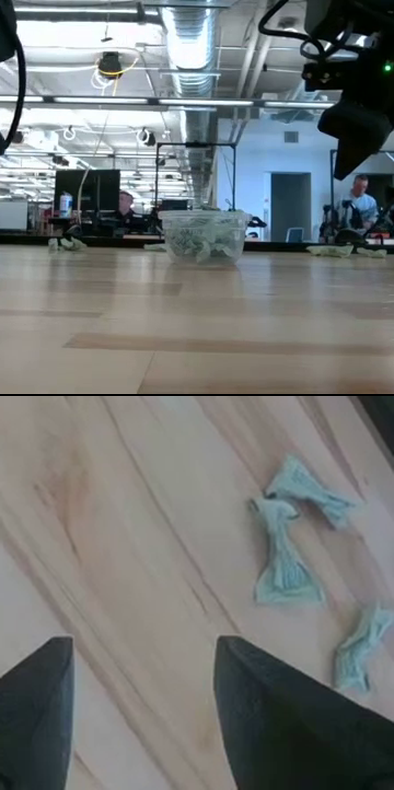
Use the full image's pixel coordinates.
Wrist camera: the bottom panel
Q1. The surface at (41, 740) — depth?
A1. Close to 7.1 centimeters.

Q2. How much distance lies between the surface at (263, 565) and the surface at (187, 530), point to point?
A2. Roughly 4.7 centimeters in a straight line.

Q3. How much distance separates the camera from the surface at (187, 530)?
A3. The camera is 26.6 centimeters from the surface at (187, 530).

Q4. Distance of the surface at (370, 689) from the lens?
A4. Estimated at 32.5 centimeters.

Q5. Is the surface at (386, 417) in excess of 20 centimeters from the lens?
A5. Yes.

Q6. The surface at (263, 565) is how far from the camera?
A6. The camera is 29.2 centimeters from the surface at (263, 565).

